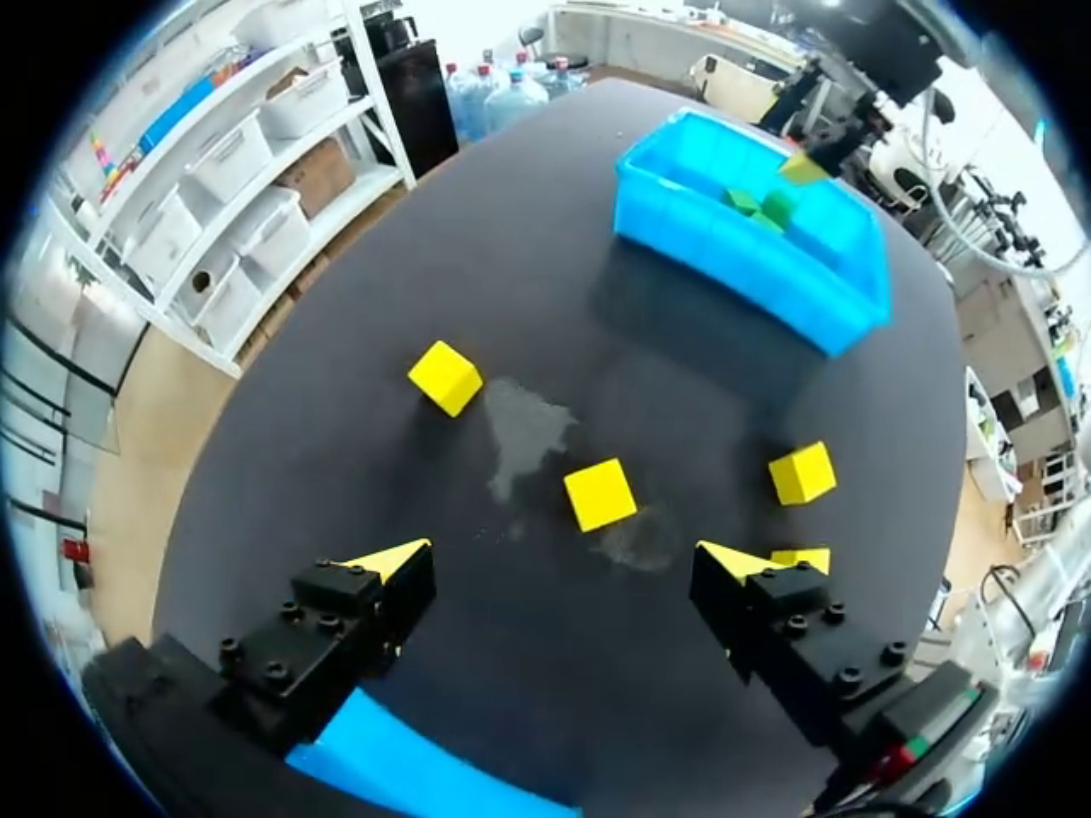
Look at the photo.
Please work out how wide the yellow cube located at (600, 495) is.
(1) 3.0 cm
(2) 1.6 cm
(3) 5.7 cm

(1) 3.0 cm

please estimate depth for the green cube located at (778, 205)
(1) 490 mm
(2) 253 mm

(2) 253 mm

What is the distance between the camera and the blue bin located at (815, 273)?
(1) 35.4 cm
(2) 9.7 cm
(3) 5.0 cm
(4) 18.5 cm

(4) 18.5 cm

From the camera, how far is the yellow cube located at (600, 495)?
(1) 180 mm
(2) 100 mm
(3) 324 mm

(1) 180 mm

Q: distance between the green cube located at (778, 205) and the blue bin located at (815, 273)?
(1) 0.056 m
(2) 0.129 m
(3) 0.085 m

(2) 0.129 m

